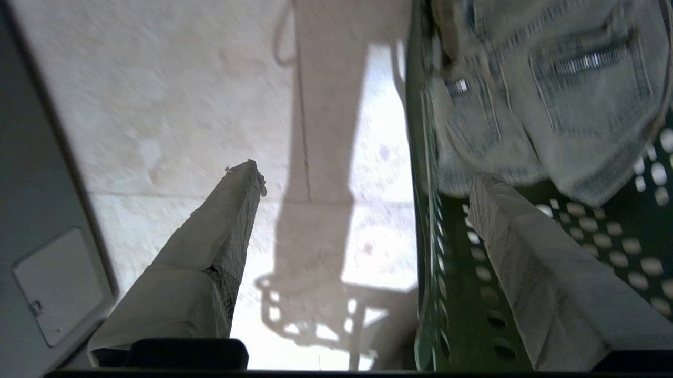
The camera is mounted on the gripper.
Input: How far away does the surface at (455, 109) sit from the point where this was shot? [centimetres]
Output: 38.6
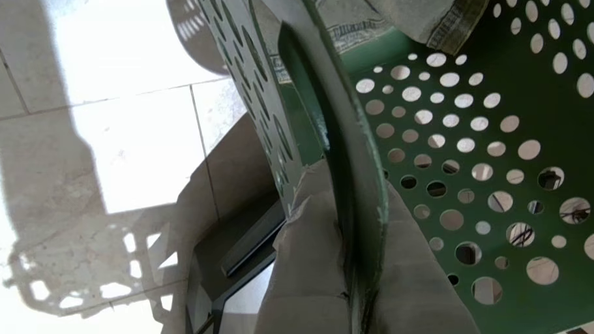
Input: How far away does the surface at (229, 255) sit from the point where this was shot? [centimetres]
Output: 50.5
